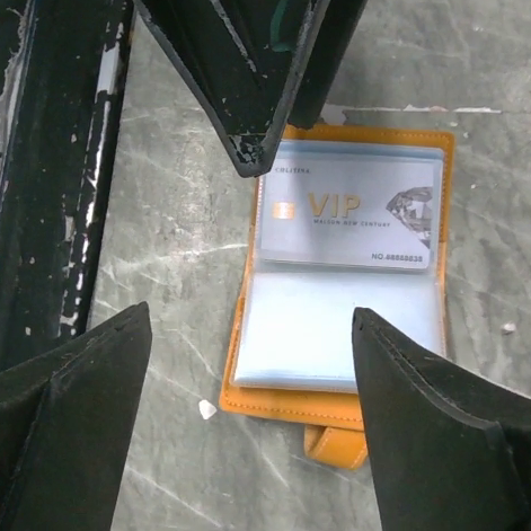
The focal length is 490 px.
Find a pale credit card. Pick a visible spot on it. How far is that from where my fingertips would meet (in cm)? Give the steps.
Where the fingertips would meet: pixel (248, 319), depth: about 14.9 cm
Pale credit card: pixel (348, 206), depth: about 25.2 cm
Ahead = object depth - fingertip depth = 25.2 - 14.9 = 10.3 cm
Right of the fingertips: about 4.8 cm
Down from the fingertips: about -4.5 cm
Straight-line distance = sqrt(ahead^2 + right^2 + down^2) = sqrt(10.3^2 + 4.8^2 + (-4.5)^2) = 12.2 cm
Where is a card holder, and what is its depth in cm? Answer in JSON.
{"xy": [319, 409], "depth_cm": 22.1}
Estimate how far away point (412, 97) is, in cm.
27.2
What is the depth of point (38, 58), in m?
0.309
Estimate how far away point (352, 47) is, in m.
0.282
